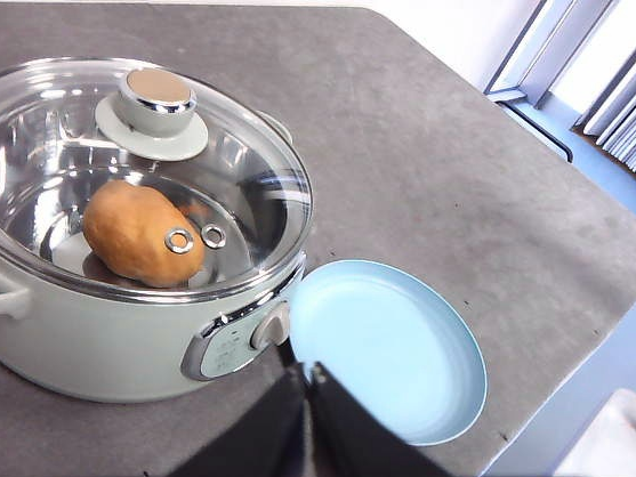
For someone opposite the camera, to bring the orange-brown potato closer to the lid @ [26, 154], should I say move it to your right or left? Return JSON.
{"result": "right"}

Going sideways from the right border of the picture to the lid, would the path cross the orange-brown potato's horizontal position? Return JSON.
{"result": "yes"}

